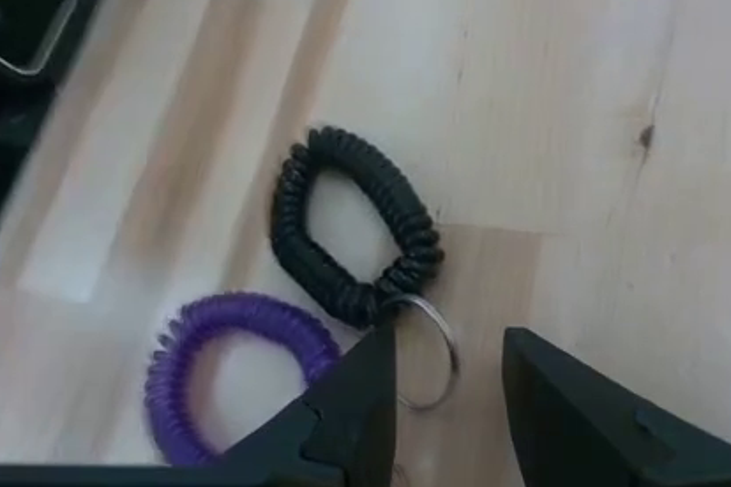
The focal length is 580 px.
### Suppose the black coil at <352, 299> is to be moved into the purple spring keychain at <223, 314>'s column of the photo. Is the needed shift toward the right?
No.

### To bring the purple spring keychain at <223, 314> within the gripper's grasp, should the gripper travel toward the camera image's right side?
No.

